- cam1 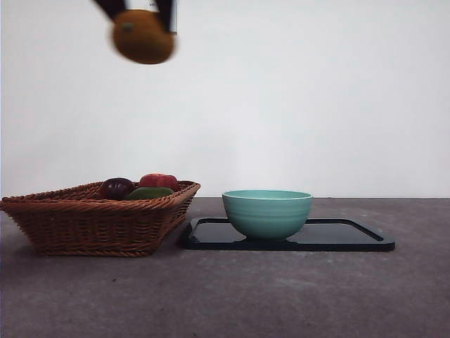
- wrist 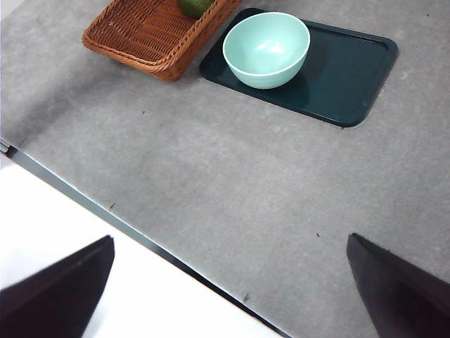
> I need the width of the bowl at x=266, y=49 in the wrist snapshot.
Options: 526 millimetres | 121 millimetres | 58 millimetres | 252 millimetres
121 millimetres
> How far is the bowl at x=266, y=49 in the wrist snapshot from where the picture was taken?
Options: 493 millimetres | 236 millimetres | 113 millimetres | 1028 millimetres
493 millimetres
